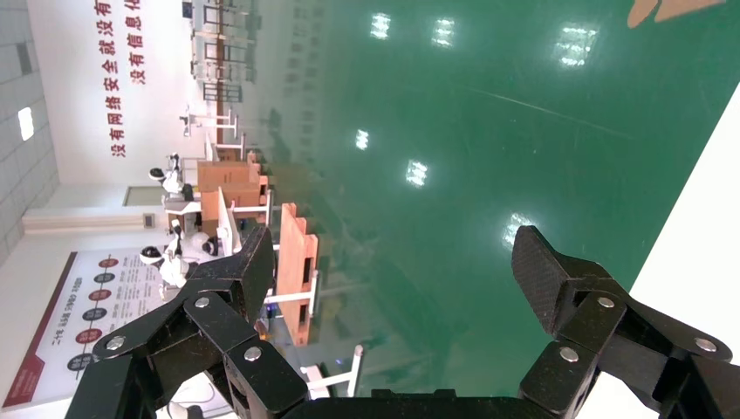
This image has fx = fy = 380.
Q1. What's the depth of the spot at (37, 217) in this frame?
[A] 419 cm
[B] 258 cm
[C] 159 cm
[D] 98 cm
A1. [A] 419 cm

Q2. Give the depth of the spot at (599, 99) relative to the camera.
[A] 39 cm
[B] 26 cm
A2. [A] 39 cm

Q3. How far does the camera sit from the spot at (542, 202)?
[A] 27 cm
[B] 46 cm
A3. [B] 46 cm

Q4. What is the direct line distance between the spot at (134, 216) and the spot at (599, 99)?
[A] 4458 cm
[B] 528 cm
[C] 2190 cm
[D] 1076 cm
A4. [B] 528 cm

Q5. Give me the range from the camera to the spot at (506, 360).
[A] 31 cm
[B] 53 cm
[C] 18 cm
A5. [B] 53 cm

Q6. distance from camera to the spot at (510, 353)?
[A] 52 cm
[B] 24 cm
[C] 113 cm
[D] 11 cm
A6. [A] 52 cm

